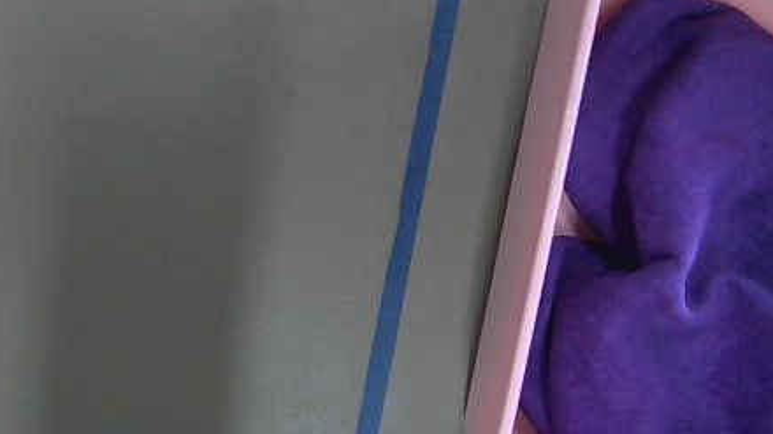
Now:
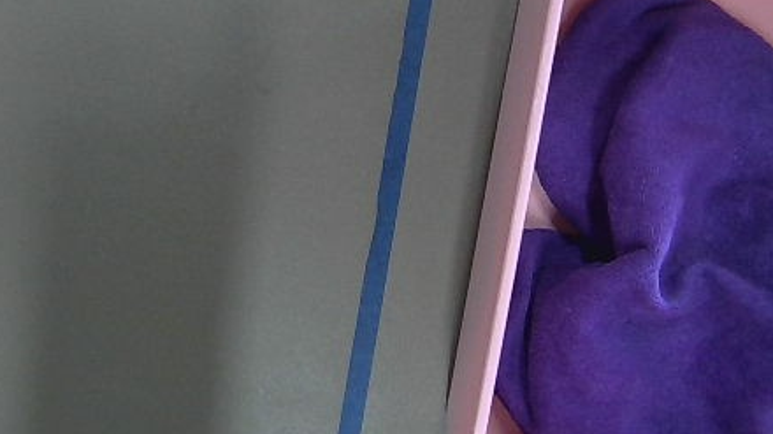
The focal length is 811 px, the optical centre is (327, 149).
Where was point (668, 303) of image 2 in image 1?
[692, 313]
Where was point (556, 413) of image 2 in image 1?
[576, 421]
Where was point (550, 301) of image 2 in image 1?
[573, 309]
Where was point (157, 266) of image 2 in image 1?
[179, 265]
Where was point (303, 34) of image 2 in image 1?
[329, 36]
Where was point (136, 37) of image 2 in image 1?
[162, 37]
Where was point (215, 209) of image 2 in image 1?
[238, 210]
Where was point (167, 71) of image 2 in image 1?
[193, 71]
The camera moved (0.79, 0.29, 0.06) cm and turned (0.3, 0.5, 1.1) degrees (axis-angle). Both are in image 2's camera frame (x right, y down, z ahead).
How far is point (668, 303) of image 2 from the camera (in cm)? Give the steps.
Match in image 1: (692, 313)
Lens distortion: small
With the camera's turn undone = (692, 313) rotated by (-0.3, -0.5, -1.1) degrees = (687, 310)
Parallax in x = 687 - 668 = 19 px
Pixels from centre = 687 - 327 = 360 px
Depth = (focal length * move right - pixels from centre * move ahead) / parallax = (811 * 0.79 - 360 * 0.06) / 19 = (640.69 - 21.6) / 19 = 619.09 / 19 = 32.6 cm
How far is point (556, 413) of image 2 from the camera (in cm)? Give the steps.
Match in image 1: (576, 421)
Lens distortion: small
With the camera's turn undone = (576, 421) rotated by (-0.3, -0.5, -1.1) degrees = (574, 420)
Parallax in x = 574 - 556 = 18 px
Pixels from centre = 574 - 327 = 247 px
Depth = (focal length * move right - pixels from centre * move ahead) / parallax = (811 * 0.79 - 247 * 0.06) / 18 = (640.69 - 14.82) / 18 = 625.87 / 18 = 34.8 cm
